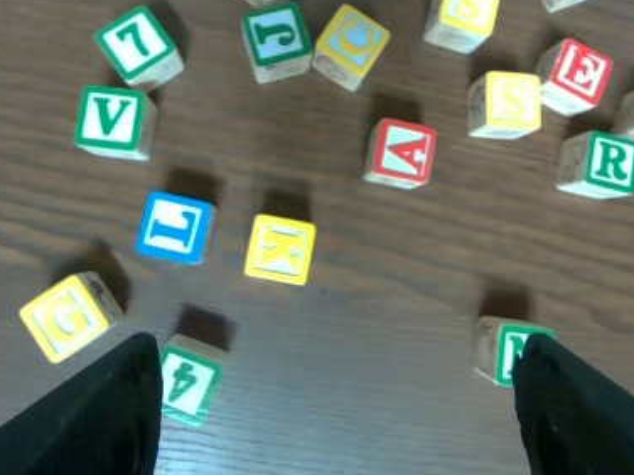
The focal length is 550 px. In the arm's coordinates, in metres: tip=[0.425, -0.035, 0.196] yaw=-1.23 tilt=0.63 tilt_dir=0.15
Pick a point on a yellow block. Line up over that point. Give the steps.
Yellow block: pixel (284, 238)
Where the gripper would land: (279, 293)
Gap right in the picture ≈ 0.001 m
Gap up in the picture ≈ 0.028 m
Picture right, in the arm's axes = (cos(yaw), sin(yaw)) = (cos(-1.23), sin(-1.23)) = (0.334, -0.942)
Picture up, in the arm's axes = (-sin(yaw), cos(yaw)) = (0.942, 0.334)
Move = gap right · picture right + gap up · picture up = 0.001 · (0.334, -0.942) + 0.028 · (0.942, 0.334) = (0.027, 0.008) m
Target = tip + move = (0.425, -0.035) + (0.027, 0.008) = (0.452, -0.027) m
Length of the move = √(0.027² + 0.008²) = 0.028 m
Lined up to begin with (within 0.02 m)? 0.028 ≥ 0.02, so no
